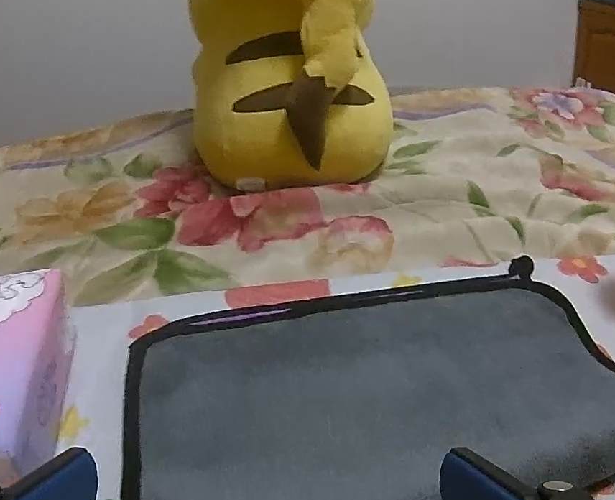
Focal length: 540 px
Which one's nearer, point (232, 246) or point (481, 421)?
Point (481, 421)

Can you tell how far point (197, 463) is from the camera (inches)?
9.1 inches

What's the z-distance of the floral-quilted bed located at (483, 192) from the camera (inches)? Don't guess: give 'unknown' if it isn't shown.
23.3 inches

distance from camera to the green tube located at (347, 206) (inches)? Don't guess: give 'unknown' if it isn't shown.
unknown

